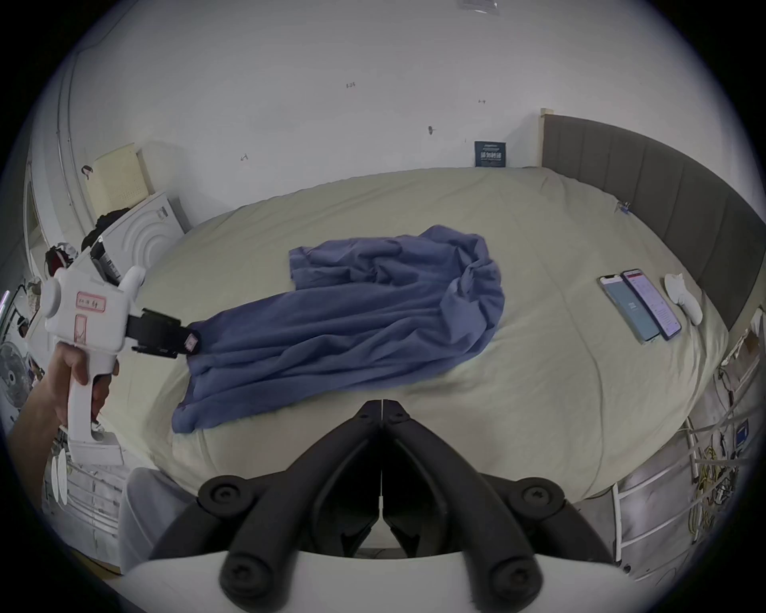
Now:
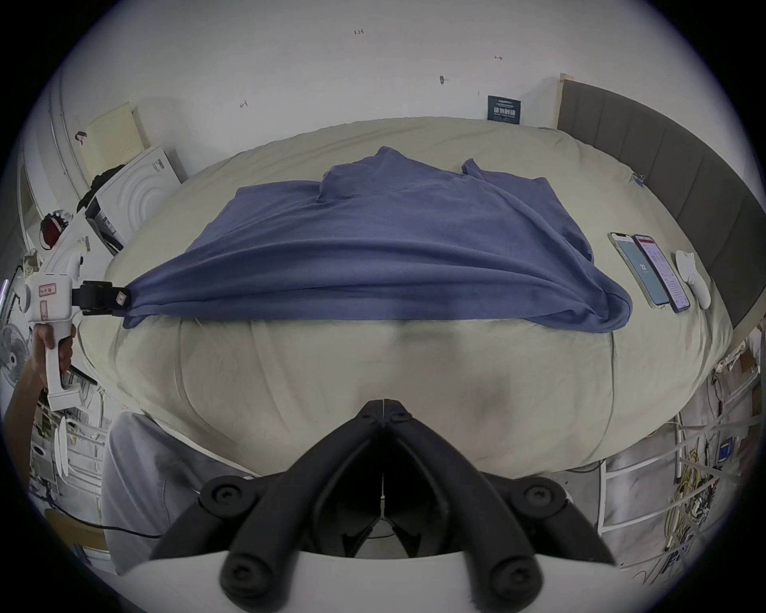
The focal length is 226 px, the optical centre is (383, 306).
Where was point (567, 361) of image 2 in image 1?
[557, 419]
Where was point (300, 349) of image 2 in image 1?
[321, 425]
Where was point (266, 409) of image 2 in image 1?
hidden
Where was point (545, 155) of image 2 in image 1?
[534, 203]
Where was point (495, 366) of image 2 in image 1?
[491, 432]
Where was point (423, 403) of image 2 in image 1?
hidden
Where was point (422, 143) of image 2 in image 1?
[417, 205]
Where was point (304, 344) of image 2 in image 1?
[324, 421]
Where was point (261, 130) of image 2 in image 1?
[263, 184]
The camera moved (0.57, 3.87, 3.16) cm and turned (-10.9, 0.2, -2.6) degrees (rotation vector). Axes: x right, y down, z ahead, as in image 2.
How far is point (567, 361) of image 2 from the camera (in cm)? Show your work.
Match in image 1: (557, 419)
Lens distortion: too large to triangulate
Depth ≈ 15.3 cm
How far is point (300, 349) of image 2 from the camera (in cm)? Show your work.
Match in image 1: (321, 425)
Lens distortion: too large to triangulate
Depth ≈ 18.8 cm
